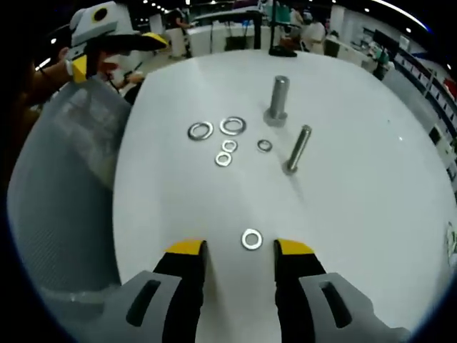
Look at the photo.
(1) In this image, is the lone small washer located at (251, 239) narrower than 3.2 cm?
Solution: Yes.
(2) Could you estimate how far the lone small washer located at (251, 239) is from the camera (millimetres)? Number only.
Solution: 121
